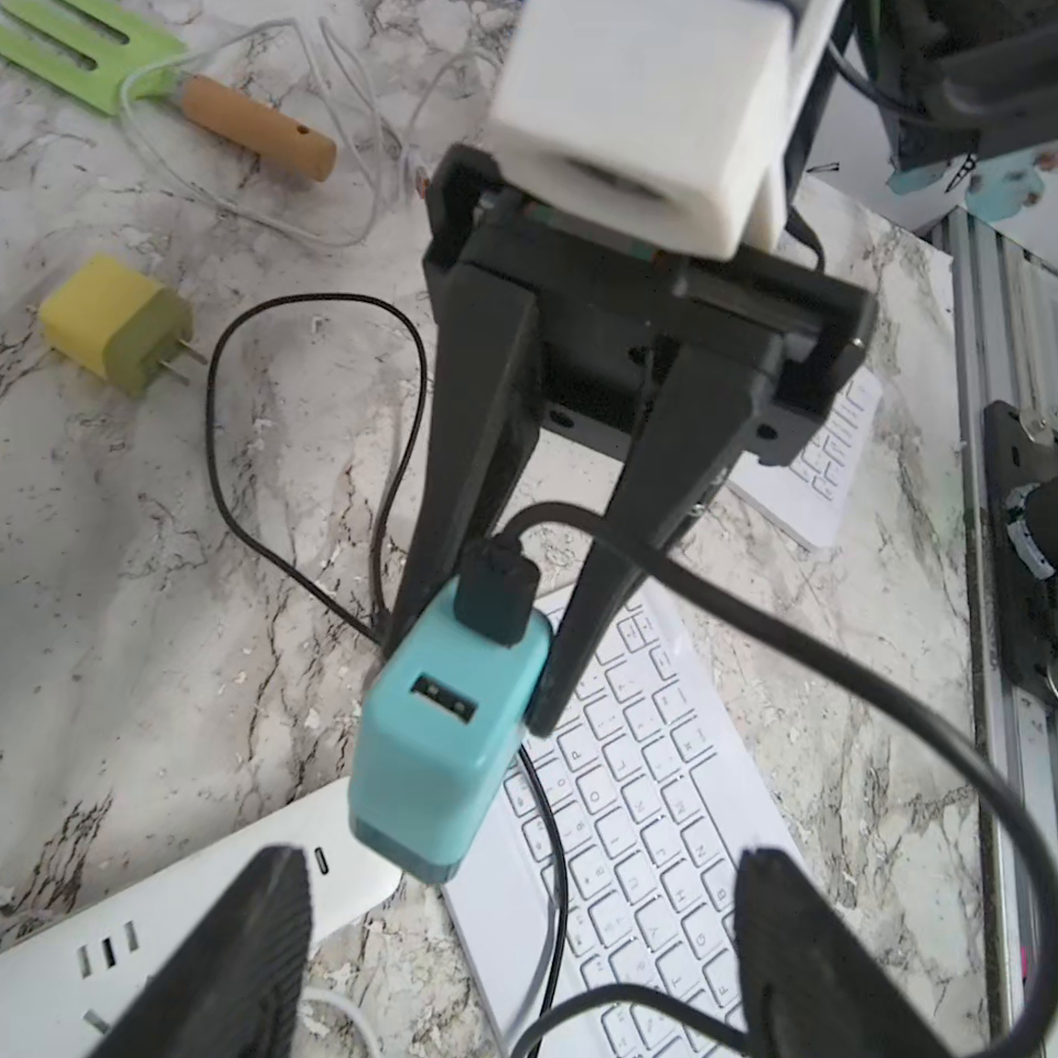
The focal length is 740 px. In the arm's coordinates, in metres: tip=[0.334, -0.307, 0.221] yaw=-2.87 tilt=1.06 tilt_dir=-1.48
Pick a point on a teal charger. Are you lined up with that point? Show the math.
Teal charger: at (442, 733)
Going straight down, the gripper lands at: (335, 926)
Offset right in the image ≈ -0.003 m
Offset up in the image ≈ 0.023 m
Image right, in the arm's axes = (cos(yaw), sin(yaw)) = (cos(-2.87), sin(-2.87)) = (-0.963, -0.268)
Image up, in the arm's axes = (-sin(yaw), cos(yaw)) = (0.268, -0.963)
Move = offset right · image right + offset up · image up = -0.003 · (-0.963, -0.268) + 0.023 · (0.268, -0.963) = (0.009, -0.021) m
Goal = tip + move = (0.334, -0.307) + (0.009, -0.021) = (0.343, -0.328) m
Length of the move = √(0.009² + (-0.021)²) = 0.023 m
Lined up (within 0.02 m)? 0.023 ≥ 0.02, so no
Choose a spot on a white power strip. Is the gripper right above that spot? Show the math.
White power strip: at (19, 1007)
Going straight down, the gripper lands at: (335, 926)
Offset right in the image ≈ -0.087 m
Offset up in the image ≈ -0.019 m
Image right, in the arm's axes = (cos(yaw), sin(yaw)) = (cos(-2.87), sin(-2.87)) = (-0.963, -0.268)
Image up, in the arm's axes = (-sin(yaw), cos(yaw)) = (0.268, -0.963)
Move = offset right · image right + offset up · image up = -0.087 · (-0.963, -0.268) + (-0.019) · (0.268, -0.963) = (0.079, 0.042) m
Goal = tip + move = (0.334, -0.307) + (0.079, 0.042) = (0.413, -0.265) m
Length of the move = √(0.079² + 0.042²) = 0.089 m
Lined up (within 0.02 m)? 0.089 ≥ 0.02, so no
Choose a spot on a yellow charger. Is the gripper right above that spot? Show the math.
Yellow charger: at (115, 331)
Going straight down, the gripper lands at: (335, 926)
Offset right in the image ≈ -0.117 m
Offset up in the image ≈ 0.196 m
Image right, in the arm's axes = (cos(yaw), sin(yaw)) = (cos(-2.87), sin(-2.87)) = (-0.963, -0.268)
Image up, in the arm's axes = (-sin(yaw), cos(yaw)) = (0.268, -0.963)
Move = offset right · image right + offset up · image up = -0.117 · (-0.963, -0.268) + 0.196 · (0.268, -0.963) = (0.165, -0.157) m
Goal = tip + move = (0.334, -0.307) + (0.165, -0.157) = (0.499, -0.464) m
Length of the move = √(0.165² + (-0.157)²) = 0.228 m
Lined up (within 0.02 m)? 0.228 ≥ 0.02, so no
